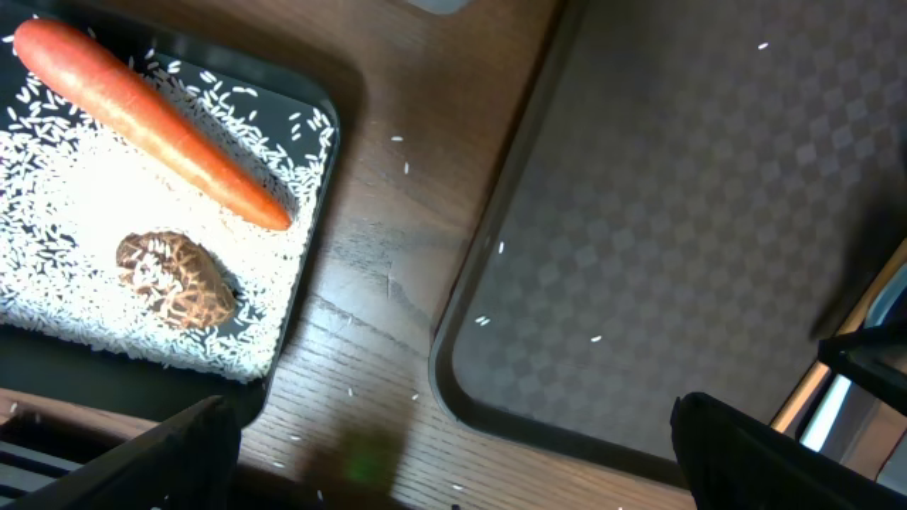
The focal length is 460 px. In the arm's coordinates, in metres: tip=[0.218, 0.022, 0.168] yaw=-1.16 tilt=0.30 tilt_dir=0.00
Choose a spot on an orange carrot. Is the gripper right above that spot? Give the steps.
Orange carrot: at (64, 57)
Going straight down, the gripper lands at: (418, 257)
Error right in the picture ≈ -0.160 m
Error up in the picture ≈ 0.099 m
Picture right, in the arm's axes = (cos(yaw), sin(yaw)) = (cos(-1.16), sin(-1.16)) = (0.399, -0.917)
Picture up, in the arm's axes = (-sin(yaw), cos(yaw)) = (0.917, 0.399)
Move = error right × picture right + error up × picture up = -0.160 × (0.399, -0.917) + 0.099 × (0.917, 0.399) = (0.027, 0.186) m
Goal = tip + move = (0.218, 0.022) + (0.027, 0.186) = (0.245, 0.208) m
Distance to move = √(0.027² + 0.186²) = 0.188 m
Lined up (within 0.02 m)? 0.188 ≥ 0.02, so no
